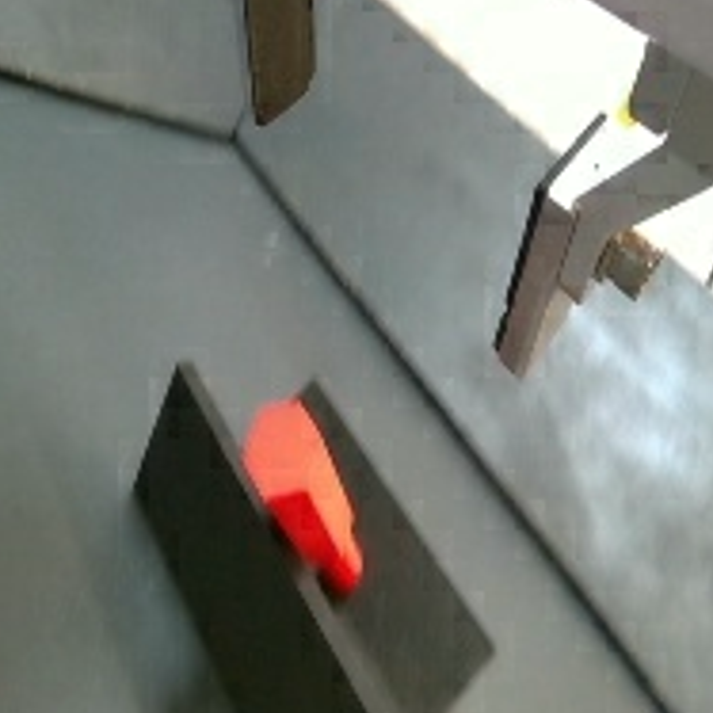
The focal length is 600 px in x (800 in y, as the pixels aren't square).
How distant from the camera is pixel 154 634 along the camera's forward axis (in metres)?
0.204

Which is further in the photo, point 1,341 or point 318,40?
point 318,40

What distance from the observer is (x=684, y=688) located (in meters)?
0.337

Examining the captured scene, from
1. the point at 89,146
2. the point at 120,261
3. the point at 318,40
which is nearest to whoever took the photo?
the point at 120,261

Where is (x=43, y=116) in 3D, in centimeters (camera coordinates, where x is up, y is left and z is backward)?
(12.0, 20.8, -38.8)

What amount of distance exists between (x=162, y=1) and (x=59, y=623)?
1.324 feet

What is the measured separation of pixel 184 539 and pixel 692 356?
35.6cm

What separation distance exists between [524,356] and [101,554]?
16.3 cm

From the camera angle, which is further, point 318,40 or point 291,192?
point 318,40

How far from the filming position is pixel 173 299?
0.335 metres

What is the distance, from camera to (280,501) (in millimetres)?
164

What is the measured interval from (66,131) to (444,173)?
0.287 metres

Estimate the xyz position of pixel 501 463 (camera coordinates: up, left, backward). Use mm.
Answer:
(-52, -95, -397)

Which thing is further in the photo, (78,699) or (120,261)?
(120,261)

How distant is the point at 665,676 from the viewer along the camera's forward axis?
0.340 metres

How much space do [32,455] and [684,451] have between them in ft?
1.219

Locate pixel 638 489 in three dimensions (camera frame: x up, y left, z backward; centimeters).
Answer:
(-6.3, -17.8, -38.0)

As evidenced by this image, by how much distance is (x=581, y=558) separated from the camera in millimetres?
369

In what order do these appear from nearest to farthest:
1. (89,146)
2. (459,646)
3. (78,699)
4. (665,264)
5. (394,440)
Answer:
(78,699)
(459,646)
(394,440)
(89,146)
(665,264)

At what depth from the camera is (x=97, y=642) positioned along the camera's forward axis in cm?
19.1

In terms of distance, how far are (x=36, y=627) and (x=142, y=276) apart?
0.180 metres

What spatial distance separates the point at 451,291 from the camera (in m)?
0.452

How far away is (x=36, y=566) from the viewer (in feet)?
0.642
